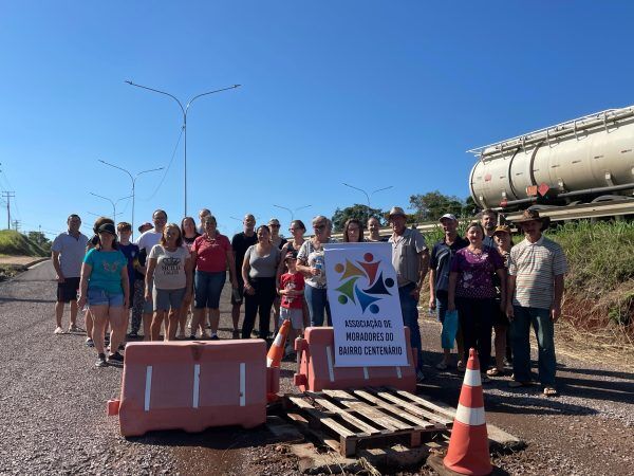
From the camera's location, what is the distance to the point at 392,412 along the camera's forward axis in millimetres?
4801

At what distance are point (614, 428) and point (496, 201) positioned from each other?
14699 mm

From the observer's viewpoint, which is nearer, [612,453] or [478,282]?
[612,453]

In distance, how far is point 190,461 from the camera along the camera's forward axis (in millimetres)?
4090

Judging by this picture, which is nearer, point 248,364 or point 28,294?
point 248,364

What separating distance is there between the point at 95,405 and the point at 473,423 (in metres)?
3.51

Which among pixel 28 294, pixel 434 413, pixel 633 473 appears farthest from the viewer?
pixel 28 294

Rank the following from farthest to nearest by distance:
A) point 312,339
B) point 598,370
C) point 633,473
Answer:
point 598,370, point 312,339, point 633,473

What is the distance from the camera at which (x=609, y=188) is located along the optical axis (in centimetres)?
1371

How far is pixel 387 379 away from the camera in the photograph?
5.82m

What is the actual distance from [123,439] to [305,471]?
158 centimetres

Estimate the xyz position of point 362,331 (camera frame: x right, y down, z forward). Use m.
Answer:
(0.48, 0.99, 6.00)

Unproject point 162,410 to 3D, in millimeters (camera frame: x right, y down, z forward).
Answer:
(-1245, 1390, 4582)

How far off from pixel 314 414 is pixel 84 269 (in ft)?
12.2

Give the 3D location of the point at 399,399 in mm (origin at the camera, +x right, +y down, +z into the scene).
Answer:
(761, 1478, 5223)

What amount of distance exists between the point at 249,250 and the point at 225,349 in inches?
128

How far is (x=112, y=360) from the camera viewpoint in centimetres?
727

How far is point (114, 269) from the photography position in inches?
277

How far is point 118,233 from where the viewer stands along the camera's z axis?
8727 mm

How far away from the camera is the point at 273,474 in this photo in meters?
3.88

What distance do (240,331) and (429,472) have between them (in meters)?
5.90

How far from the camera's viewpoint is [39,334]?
369 inches

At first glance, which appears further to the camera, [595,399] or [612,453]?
[595,399]
